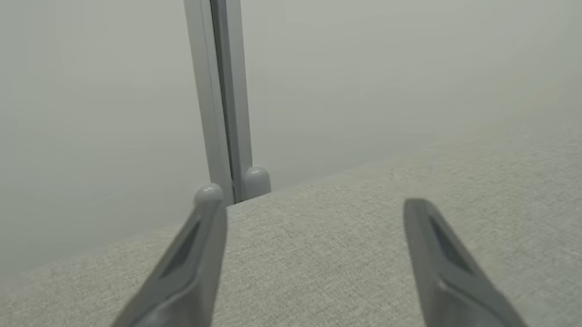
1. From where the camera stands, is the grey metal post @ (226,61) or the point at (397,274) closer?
the point at (397,274)
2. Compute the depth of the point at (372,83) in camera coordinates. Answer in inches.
around 27.0 in
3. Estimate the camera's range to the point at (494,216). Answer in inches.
around 11.0 in
